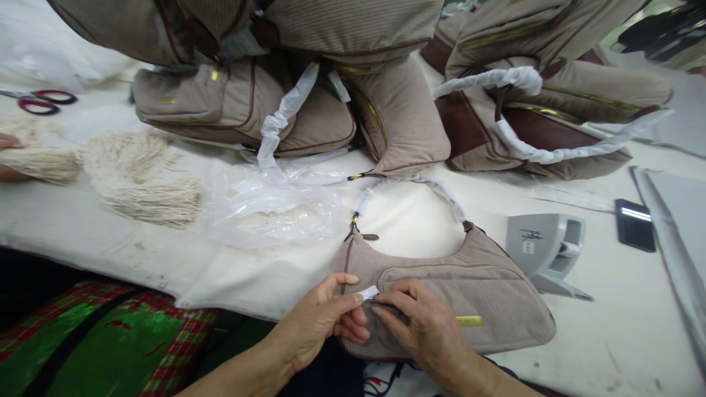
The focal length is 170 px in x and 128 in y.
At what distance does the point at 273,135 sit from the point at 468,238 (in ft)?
1.525

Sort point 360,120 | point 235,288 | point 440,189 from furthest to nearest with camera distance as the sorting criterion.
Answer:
point 440,189 > point 360,120 > point 235,288

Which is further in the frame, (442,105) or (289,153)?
(442,105)

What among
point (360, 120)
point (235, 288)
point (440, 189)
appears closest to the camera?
point (235, 288)

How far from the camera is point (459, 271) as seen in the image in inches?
10.40

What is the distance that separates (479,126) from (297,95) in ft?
1.287

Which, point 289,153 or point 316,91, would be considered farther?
point 289,153

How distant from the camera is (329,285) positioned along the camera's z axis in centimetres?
23.7

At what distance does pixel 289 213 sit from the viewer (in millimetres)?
386

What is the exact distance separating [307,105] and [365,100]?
11.9 cm

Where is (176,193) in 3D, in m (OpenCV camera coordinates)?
(-0.357, -0.009, 0.345)

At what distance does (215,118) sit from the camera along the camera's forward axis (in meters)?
0.278

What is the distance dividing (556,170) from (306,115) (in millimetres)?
584

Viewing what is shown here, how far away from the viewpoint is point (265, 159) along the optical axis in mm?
331

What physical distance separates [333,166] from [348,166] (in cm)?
4.1

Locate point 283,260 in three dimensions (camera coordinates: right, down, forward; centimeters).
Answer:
(-13.7, 16.4, 33.6)

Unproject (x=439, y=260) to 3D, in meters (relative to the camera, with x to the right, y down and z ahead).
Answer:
(0.159, 0.155, 0.319)

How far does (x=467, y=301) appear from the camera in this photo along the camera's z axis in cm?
24.1

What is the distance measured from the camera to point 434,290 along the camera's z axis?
250mm

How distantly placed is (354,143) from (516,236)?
0.496 metres

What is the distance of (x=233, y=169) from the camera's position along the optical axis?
0.362 m

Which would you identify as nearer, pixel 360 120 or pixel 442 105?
pixel 360 120

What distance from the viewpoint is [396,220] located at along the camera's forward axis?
40.2 cm
